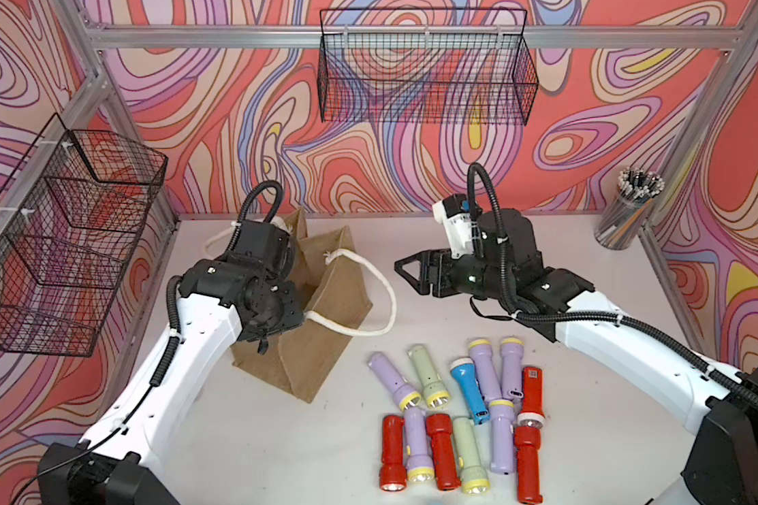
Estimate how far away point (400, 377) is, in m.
0.927
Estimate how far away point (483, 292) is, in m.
0.686
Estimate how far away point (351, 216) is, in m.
1.262
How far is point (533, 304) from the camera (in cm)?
60.0
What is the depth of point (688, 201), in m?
1.107
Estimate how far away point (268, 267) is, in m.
0.639
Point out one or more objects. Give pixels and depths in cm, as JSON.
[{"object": "silver metal pen cup", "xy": [616, 229], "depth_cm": 112.1}]
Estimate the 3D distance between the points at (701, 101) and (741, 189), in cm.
22.6
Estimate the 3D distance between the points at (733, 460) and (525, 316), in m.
0.238
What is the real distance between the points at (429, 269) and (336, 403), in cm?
36.2
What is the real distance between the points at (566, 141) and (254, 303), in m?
0.834
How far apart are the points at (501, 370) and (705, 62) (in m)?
0.713
